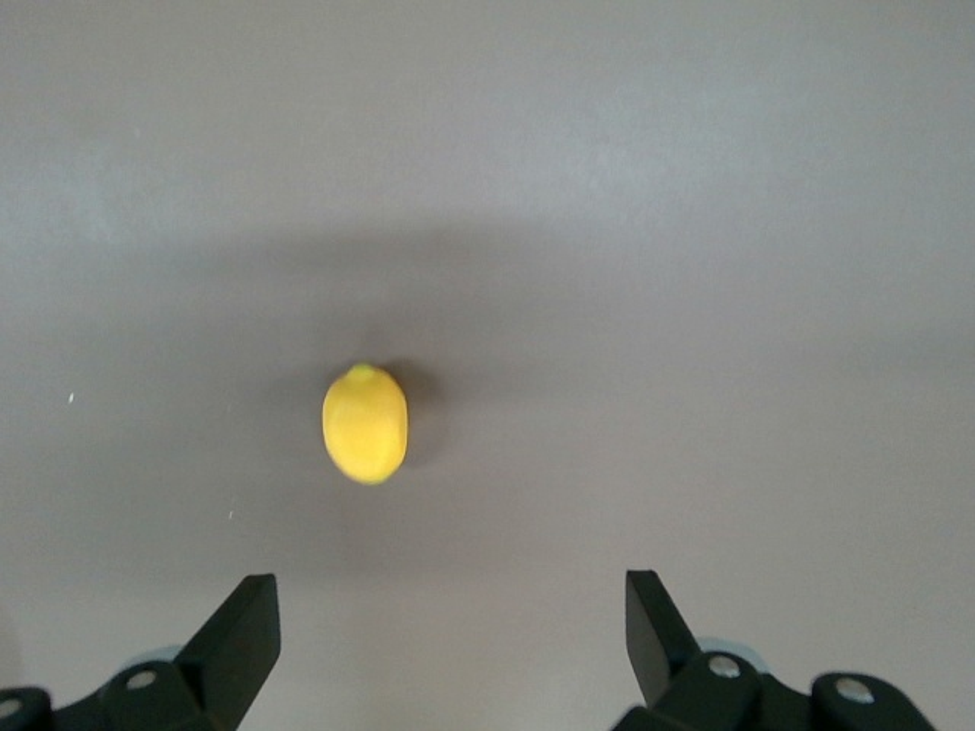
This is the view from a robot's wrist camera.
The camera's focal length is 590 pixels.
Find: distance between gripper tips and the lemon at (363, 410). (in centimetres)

27.1 cm in a straight line.

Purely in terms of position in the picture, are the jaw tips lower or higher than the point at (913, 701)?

In the picture, the jaw tips appear higher than the point at (913, 701).

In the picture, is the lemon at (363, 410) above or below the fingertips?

In the picture, the lemon at (363, 410) is above the fingertips.

